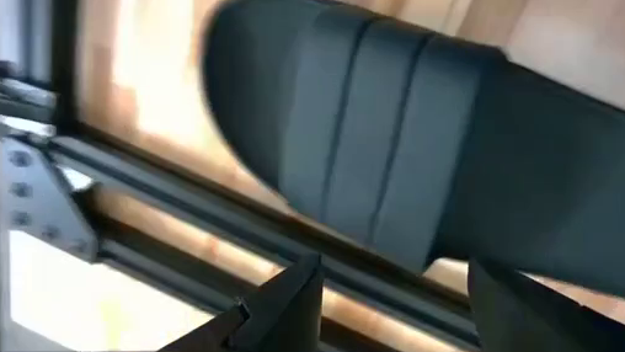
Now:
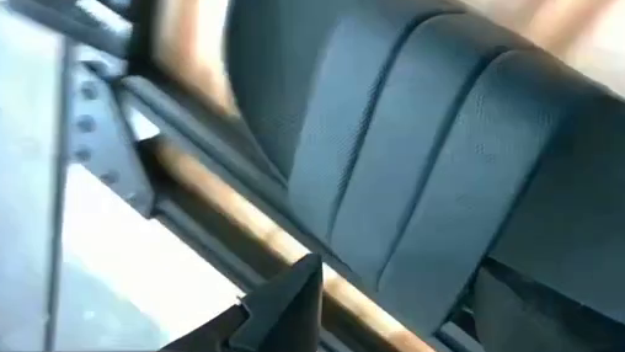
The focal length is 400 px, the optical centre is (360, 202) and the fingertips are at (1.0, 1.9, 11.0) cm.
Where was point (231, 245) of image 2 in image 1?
[183, 270]
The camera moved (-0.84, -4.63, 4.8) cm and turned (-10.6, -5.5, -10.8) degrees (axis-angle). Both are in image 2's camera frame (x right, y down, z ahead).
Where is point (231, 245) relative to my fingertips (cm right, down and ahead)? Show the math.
Match in image 1: (183, 270)
Lens distortion: small
With the camera's turn undone = (183, 270) rotated by (10.6, 5.5, 10.8) degrees = (226, 165)
Disparity in y = 165 − 245 = -80 px
Pixels from centre = 165 − 202 = -37 px
Depth = (focal length × move down − pixels from centre × move ahead) ÷ disparity = (400 × (-4.63) − (-37) × 4.8) ÷ (-80) = (-1852 − (-177.6)) ÷ (-80) = -1674.4 ÷ (-80) = 20.9 cm
Right of the camera = (x − centre x) × depth ÷ focal length = (231 − 360) × 20.9 ÷ 400 = -6.7 cm
Down from the camera = (y − centre y) × depth ÷ focal length = (245 − 202) × 20.9 ÷ 400 = 2.2 cm
From the fingertips = (right, down, depth) − fingertips = (-6.7, 2.2, 20.9) − (1.0, 1.9, 11.0) = (-7.7, 0.3, 9.9) cm
Between the fingers? no
